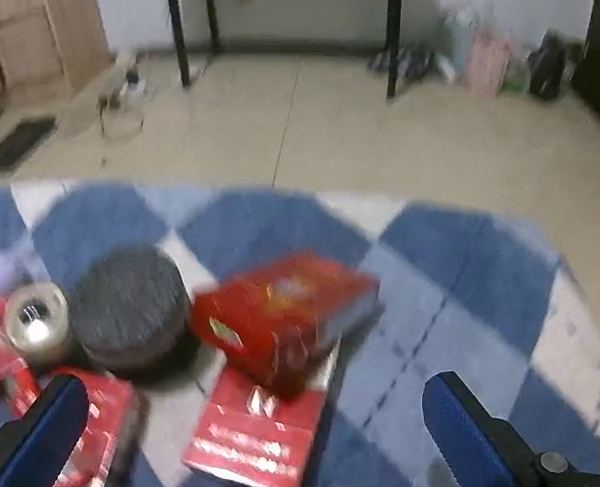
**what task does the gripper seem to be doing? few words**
stacking or picking up small boxes

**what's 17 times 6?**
17 times 6 is 102.

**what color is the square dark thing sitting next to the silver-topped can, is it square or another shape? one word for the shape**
Round

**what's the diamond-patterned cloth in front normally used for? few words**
covering a surface

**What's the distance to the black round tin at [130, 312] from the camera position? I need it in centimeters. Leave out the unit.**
21.2

